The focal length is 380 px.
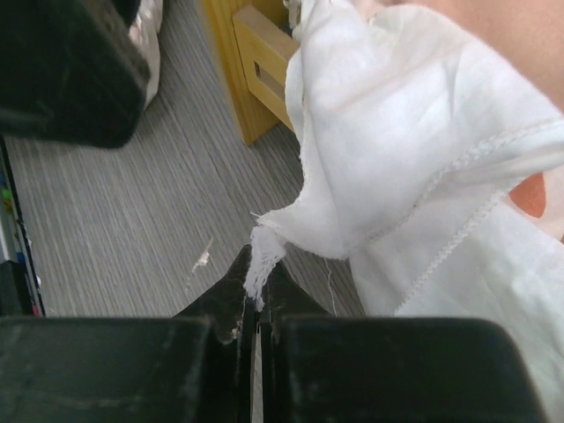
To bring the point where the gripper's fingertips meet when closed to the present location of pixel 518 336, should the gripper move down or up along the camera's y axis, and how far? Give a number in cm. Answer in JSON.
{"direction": "down", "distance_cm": 2.1}

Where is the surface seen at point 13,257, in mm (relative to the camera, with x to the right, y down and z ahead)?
(-171, 29, 234)

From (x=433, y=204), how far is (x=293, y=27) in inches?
3.81

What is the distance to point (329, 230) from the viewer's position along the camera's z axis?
110mm

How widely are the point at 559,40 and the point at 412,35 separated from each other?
41 mm

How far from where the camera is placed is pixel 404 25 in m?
0.113

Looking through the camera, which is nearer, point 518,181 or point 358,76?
point 518,181

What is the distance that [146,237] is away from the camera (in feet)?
0.766

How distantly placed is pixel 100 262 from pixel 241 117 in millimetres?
124

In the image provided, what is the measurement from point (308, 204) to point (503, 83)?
0.185ft

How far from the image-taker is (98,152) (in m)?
0.258

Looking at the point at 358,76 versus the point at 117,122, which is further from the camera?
the point at 358,76

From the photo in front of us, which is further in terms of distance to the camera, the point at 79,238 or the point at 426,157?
the point at 79,238

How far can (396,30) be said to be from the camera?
11.4 cm

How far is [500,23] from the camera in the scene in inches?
4.87

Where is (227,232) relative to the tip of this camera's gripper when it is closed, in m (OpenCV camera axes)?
(-0.024, -0.005, 0.082)

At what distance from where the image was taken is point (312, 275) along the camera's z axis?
0.720ft

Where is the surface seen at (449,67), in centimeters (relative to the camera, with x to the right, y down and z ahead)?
(3.9, -3.4, 9.0)

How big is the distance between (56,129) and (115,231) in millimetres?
198

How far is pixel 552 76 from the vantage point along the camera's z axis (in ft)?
0.373

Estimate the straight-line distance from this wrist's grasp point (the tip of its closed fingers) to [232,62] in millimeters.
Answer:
97

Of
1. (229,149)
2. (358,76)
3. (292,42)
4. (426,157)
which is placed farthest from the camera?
(229,149)

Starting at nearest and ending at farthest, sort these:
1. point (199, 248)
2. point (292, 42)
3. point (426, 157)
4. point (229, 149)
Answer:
point (426, 157) < point (292, 42) < point (199, 248) < point (229, 149)

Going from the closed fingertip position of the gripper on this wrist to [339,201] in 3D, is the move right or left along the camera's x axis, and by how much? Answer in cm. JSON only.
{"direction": "right", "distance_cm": 2.4}

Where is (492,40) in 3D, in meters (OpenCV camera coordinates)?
(0.068, -0.055, 0.125)

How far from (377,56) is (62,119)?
0.298 feet

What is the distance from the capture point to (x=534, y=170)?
7.7 centimetres
